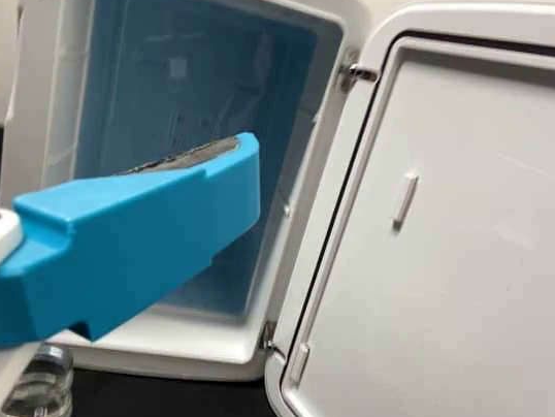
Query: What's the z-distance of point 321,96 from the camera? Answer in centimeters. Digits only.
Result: 39.4
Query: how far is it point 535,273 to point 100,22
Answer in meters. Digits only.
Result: 0.443
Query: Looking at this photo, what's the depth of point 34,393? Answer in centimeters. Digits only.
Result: 22.7
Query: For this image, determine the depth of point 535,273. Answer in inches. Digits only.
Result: 10.0
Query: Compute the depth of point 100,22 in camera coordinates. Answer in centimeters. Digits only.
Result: 46.0
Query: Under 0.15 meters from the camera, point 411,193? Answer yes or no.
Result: no
